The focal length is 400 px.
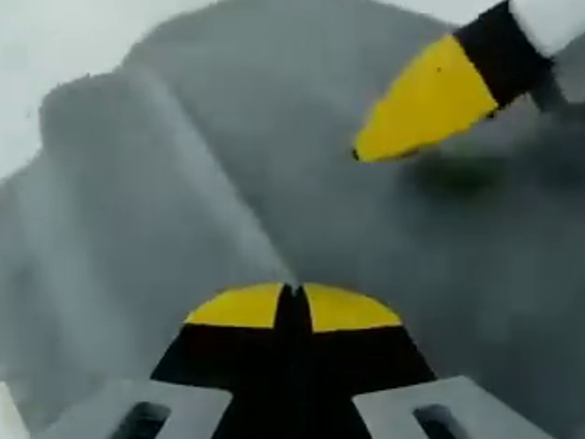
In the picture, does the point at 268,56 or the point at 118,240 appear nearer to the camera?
the point at 118,240

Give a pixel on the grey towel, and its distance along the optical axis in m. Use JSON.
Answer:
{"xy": [234, 152], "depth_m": 0.213}

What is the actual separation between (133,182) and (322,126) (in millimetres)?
112

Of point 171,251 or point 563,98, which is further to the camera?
point 171,251

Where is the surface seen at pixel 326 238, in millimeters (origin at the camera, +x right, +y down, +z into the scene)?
(15, 9, 178)

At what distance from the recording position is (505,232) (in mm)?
162

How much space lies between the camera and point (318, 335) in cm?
9.0

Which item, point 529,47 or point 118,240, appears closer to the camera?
point 529,47

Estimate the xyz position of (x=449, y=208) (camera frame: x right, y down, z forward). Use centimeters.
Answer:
(7.2, -0.3, 17.4)

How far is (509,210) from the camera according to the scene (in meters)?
0.167

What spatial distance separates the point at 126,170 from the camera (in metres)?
0.218

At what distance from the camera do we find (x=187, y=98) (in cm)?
24.4

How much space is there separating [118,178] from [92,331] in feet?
0.304

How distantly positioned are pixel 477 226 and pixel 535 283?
3.8 cm

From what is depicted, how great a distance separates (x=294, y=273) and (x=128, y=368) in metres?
0.086

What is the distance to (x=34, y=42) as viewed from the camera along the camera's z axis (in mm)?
346

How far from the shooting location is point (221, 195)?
0.652 ft

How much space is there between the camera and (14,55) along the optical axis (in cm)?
34.1
